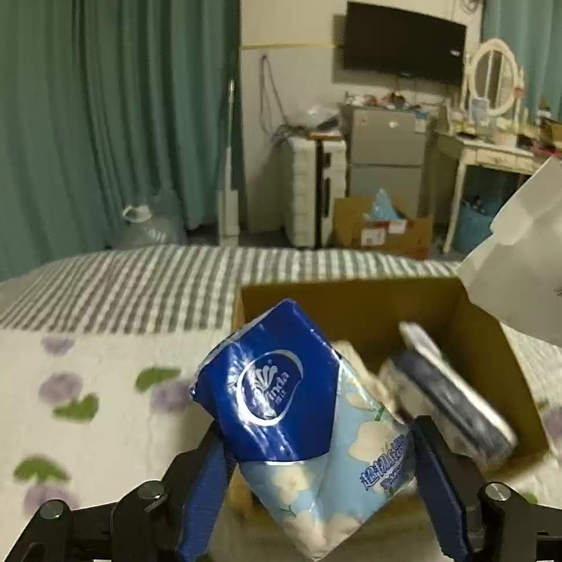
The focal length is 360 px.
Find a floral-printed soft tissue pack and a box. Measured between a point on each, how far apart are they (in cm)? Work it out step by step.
Floral-printed soft tissue pack: pixel (323, 455), depth ≈ 9.5 cm
Box: pixel (409, 236), depth ≈ 151.6 cm
Offset in the image plane ≈ 60.5 cm
Depth offset = 151.6 - 9.5 = 142.1 cm
Distance = √(offset in the image plane² + depth offset²) = √(60.5² + 142.1²) = 154.4 cm
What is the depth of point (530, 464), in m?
0.198
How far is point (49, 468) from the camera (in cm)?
21.5
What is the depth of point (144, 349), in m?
0.354
